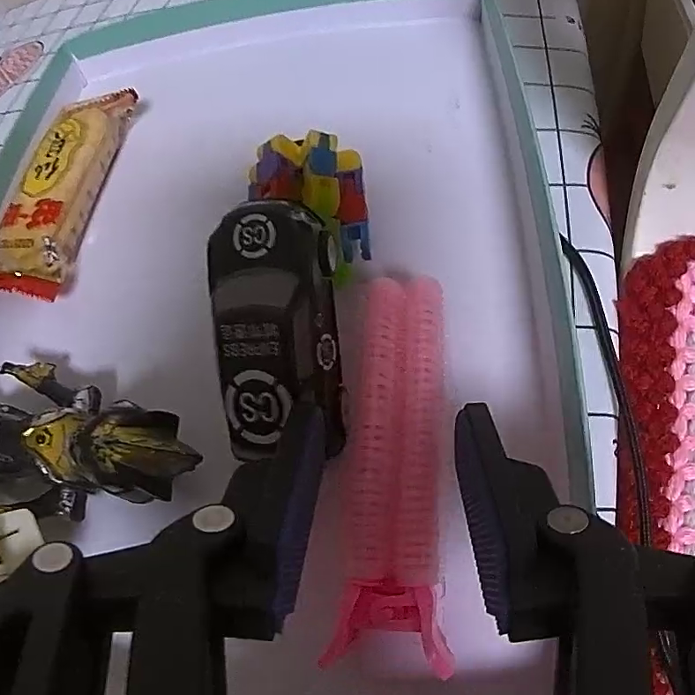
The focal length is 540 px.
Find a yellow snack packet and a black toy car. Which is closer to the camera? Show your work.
Yellow snack packet: at (33, 248), depth ≈ 18.0 cm
Black toy car: at (273, 256), depth ≈ 13.5 cm
Comparison: 13.5 < 18.0
Closer: black toy car
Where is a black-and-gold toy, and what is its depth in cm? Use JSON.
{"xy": [126, 452], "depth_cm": 12.5}
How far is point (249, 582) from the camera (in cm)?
6.9
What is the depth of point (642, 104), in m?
0.399
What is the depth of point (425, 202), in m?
0.194
